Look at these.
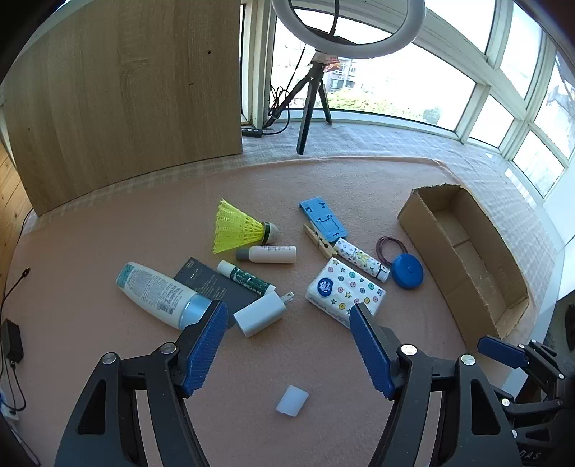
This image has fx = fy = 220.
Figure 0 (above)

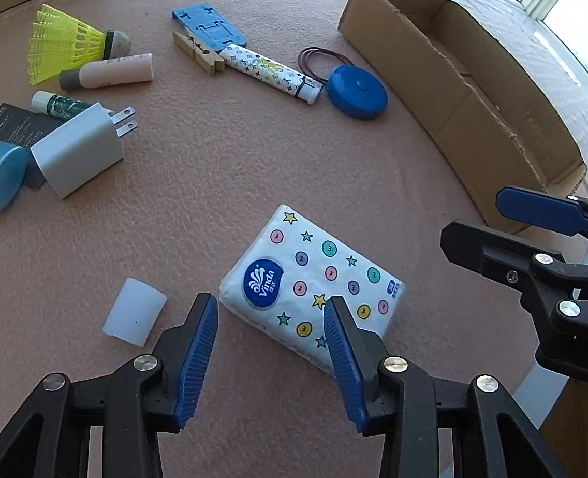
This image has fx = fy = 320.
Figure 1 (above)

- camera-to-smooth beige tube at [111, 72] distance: 0.17 meters
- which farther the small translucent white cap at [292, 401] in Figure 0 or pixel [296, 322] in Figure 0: pixel [296, 322] in Figure 0
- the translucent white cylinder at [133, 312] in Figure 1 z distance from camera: 0.13 meters
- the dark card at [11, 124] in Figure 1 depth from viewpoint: 0.15 meters
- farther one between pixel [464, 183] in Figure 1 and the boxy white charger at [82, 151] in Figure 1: pixel [464, 183] in Figure 1
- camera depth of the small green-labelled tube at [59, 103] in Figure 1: 0.15 meters
